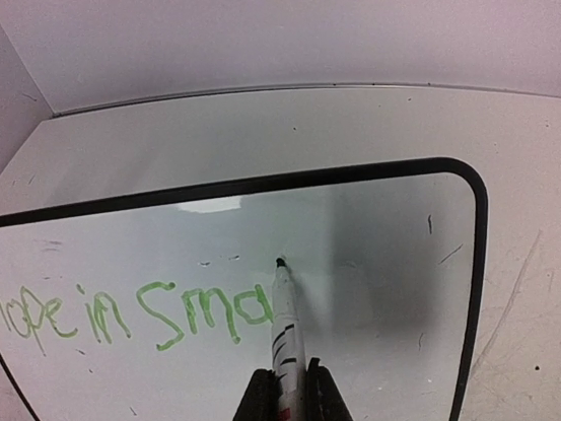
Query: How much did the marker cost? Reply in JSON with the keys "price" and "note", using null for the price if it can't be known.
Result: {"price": null, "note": "The photo does not show what the marker cost, so I can't tell."}
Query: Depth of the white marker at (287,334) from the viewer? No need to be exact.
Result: About 103mm from the camera.
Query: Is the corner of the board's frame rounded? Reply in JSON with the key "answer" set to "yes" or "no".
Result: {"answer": "yes"}
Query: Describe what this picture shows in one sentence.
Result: A black gripper holds a white marker over a black-edged whiteboard with green handwriting on it.
